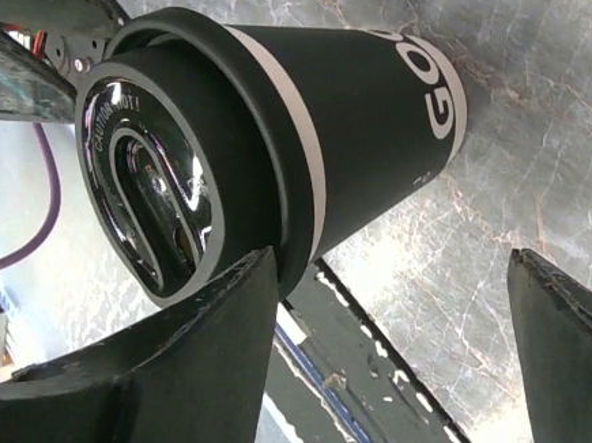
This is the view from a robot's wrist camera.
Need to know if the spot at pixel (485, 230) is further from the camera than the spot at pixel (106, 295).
Nope.
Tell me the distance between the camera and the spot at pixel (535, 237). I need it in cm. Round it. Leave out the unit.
22
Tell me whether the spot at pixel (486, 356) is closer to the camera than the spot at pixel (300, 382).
Yep.
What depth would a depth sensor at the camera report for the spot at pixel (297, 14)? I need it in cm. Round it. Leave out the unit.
28
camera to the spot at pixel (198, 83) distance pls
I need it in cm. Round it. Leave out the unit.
15
